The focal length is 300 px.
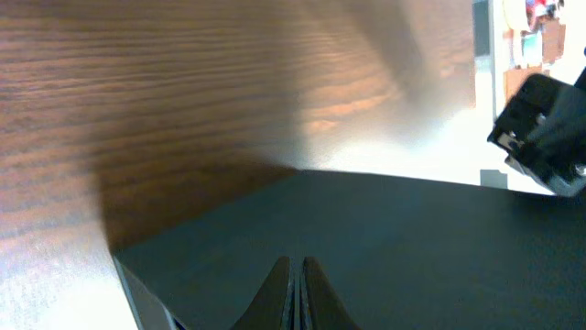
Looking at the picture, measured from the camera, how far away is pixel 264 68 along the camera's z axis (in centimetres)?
30.9

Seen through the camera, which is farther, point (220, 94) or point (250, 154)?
point (250, 154)

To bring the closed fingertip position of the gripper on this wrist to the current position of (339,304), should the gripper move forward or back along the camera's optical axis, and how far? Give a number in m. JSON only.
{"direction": "back", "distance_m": 0.032}

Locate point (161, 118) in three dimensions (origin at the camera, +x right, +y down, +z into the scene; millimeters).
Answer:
(-108, -38, 239)

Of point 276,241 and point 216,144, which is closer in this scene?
point 276,241

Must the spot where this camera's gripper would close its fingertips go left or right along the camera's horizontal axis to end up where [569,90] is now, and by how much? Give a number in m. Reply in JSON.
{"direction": "right", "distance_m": 0.182}

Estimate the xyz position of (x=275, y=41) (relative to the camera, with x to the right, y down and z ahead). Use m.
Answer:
(-0.022, -0.132, 0.318)

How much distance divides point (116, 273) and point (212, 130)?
0.136m

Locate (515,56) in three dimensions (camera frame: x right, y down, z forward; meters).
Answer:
(0.822, -0.409, 1.104)

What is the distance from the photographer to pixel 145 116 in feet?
0.753

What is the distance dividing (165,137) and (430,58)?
1.861 ft

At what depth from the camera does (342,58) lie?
0.402 m

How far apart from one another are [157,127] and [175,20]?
0.090 m

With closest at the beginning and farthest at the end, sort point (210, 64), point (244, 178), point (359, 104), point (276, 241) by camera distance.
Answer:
point (276, 241), point (210, 64), point (244, 178), point (359, 104)

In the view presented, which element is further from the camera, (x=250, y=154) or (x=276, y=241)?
(x=250, y=154)

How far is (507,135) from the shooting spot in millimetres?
240

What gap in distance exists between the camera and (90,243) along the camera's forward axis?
0.208 m

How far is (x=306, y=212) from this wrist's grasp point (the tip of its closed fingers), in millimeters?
131

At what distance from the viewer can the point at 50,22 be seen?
0.613 ft

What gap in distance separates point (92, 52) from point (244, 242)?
0.548 ft

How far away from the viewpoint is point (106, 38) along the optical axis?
20.8 centimetres

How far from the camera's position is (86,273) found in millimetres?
207

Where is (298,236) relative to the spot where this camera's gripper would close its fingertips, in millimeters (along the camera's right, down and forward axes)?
(2, 11, 94)

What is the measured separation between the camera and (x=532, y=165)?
0.194 meters

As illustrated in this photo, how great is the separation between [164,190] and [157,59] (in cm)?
10.5

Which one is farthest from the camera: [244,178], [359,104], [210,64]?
[359,104]
